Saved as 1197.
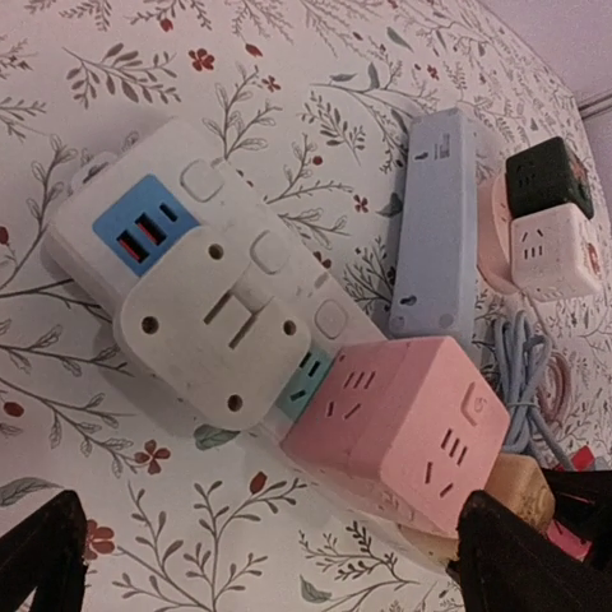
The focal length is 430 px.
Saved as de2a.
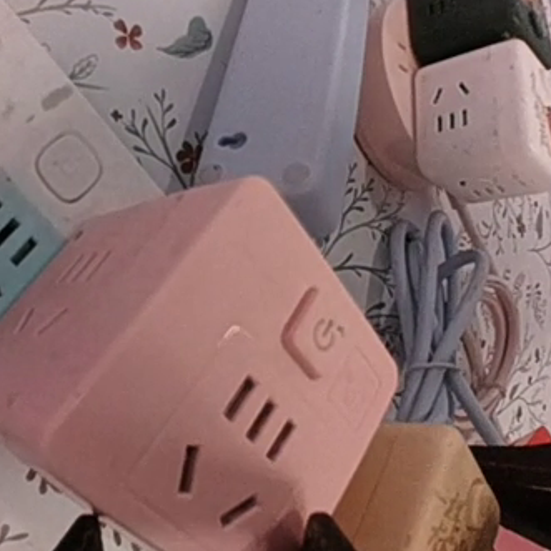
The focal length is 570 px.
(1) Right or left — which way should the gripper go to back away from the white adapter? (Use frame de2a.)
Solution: Left
